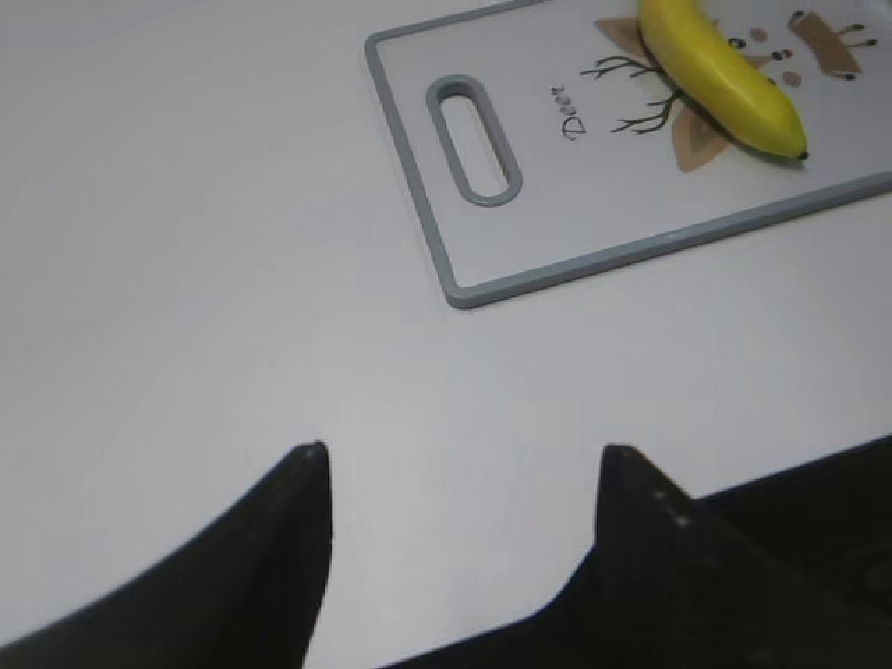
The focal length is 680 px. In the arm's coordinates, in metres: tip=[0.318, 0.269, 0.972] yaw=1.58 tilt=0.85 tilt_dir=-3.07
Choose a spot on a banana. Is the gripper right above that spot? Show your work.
Banana: at (689, 48)
Where the gripper would land: (484, 600)
Gap right in the image ≈ 0.129 m
Gap up in the image ≈ 0.306 m
Image right, in the arm's axes = (cos(yaw), sin(yaw)) = (cos(1.58), sin(1.58)) = (-0.009, 1.000)
Image up, in the arm's axes = (-sin(yaw), cos(yaw)) = (-1.000, -0.009)
Move = gap right · image right + gap up · image up = 0.129 · (-0.009, 1.000) + 0.306 · (-1.000, -0.009) = (-0.307, 0.126) m
Goal = tip + move = (0.318, 0.269) + (-0.307, 0.126) = (0.011, 0.395) m
Length of the move = √((-0.307)² + 0.126²) = 0.332 m
Lined up (within 0.02 m)? 0.332 ≥ 0.02, so no
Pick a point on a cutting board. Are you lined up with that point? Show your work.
Cutting board: at (608, 188)
Where the gripper would land: (484, 600)
Gap right in the image ≈ 0.078 m
Gap up in the image ≈ 0.226 m
Image right, in the arm's axes = (cos(yaw), sin(yaw)) = (cos(1.58), sin(1.58)) = (-0.009, 1.000)
Image up, in the arm's axes = (-sin(yaw), cos(yaw)) = (-1.000, -0.009)
Move = gap right · image right + gap up · image up = 0.078 · (-0.009, 1.000) + 0.226 · (-1.000, -0.009) = (-0.227, 0.076) m
Goal = tip + move = (0.318, 0.269) + (-0.227, 0.076) = (0.091, 0.345) m
Length of the move = √((-0.227)² + 0.076²) = 0.239 m
Lined up (within 0.02 m)? 0.239 ≥ 0.02, so no
